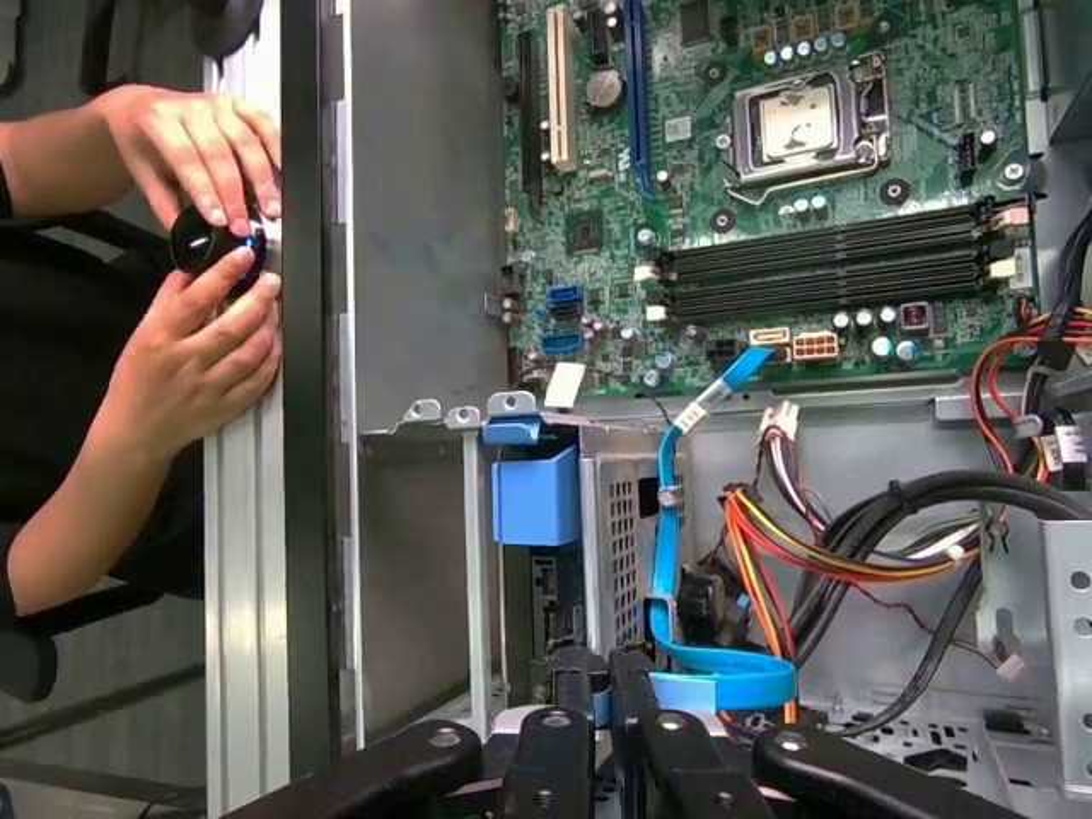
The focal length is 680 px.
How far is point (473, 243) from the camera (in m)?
0.359
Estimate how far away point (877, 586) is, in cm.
30.5
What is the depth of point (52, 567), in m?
0.570
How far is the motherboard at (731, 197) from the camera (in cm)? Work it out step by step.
True size: about 24.7 cm
Opposite edges: (507, 197), (1029, 197)
Apparent size = 1029 - 507 = 522 px
Distance = focal length * true size / apparent size = 680 * 24.7 / 522 = 32.2 cm
